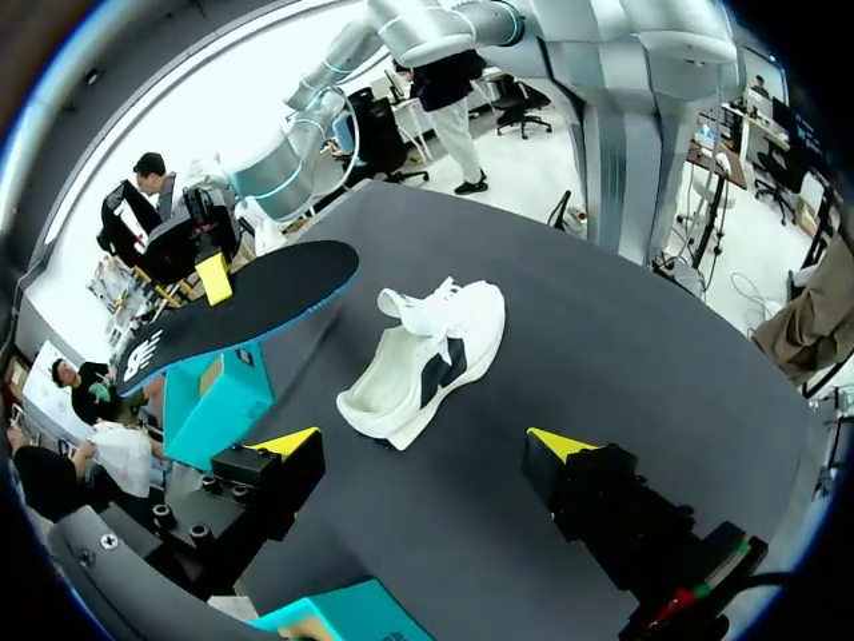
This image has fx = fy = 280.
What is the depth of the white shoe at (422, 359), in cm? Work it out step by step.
Actual size ~ 23.8 cm
Edge pixels: (389, 441), (454, 284)
Apparent size = sqrt((454 - 389)**2 + (441 - 284)**2) = 170 px
Depth = focal length * actual size / apparent size = 280 * 23.8 / 170 = 39.2 cm
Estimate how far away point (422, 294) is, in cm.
53.7
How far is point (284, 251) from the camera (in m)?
0.22
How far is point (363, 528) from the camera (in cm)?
32.4
